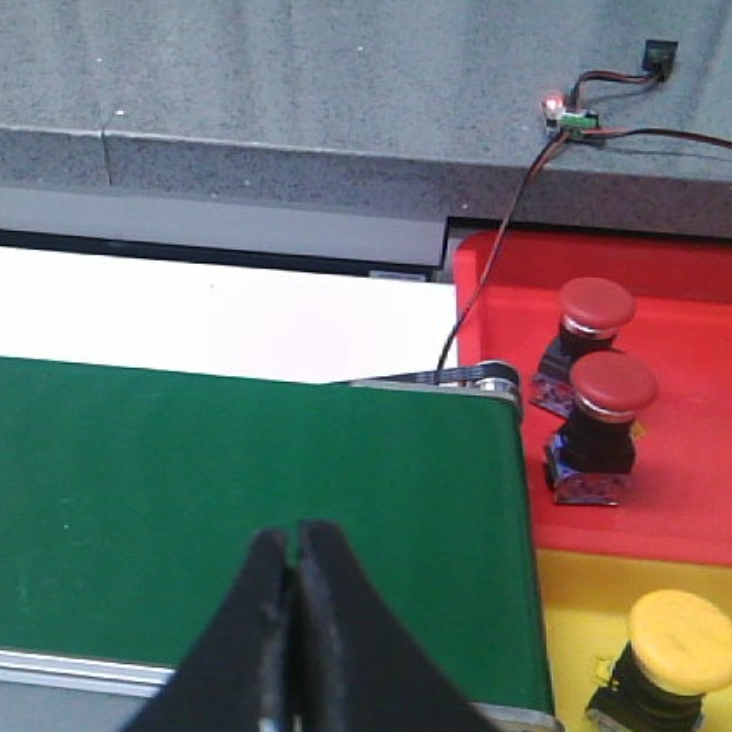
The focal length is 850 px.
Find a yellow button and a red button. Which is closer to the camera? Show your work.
Yellow button: pixel (687, 647), depth ≈ 29.4 cm
Red button: pixel (595, 302), depth ≈ 43.8 cm
Compare the depths: 29.4 < 43.8
Closer: yellow button
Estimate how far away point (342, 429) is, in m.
0.38
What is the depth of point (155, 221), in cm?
58.6
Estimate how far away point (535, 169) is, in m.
0.51
